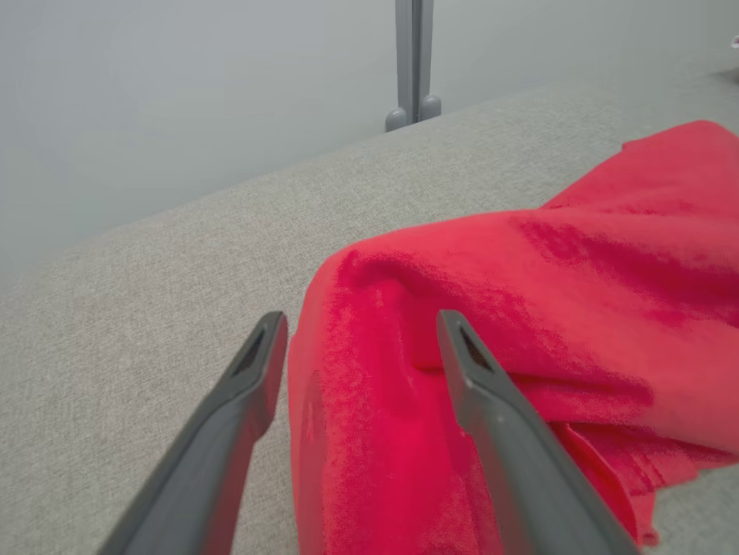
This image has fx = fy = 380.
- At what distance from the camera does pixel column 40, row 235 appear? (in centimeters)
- about 54.5 centimeters
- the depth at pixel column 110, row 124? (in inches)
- about 19.7 inches
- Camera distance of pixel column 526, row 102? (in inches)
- about 14.9 inches
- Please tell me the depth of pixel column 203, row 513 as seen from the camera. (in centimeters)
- about 5.7 centimeters
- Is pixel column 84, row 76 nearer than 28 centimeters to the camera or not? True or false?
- false
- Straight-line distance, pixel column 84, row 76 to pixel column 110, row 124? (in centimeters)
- about 6.1 centimeters
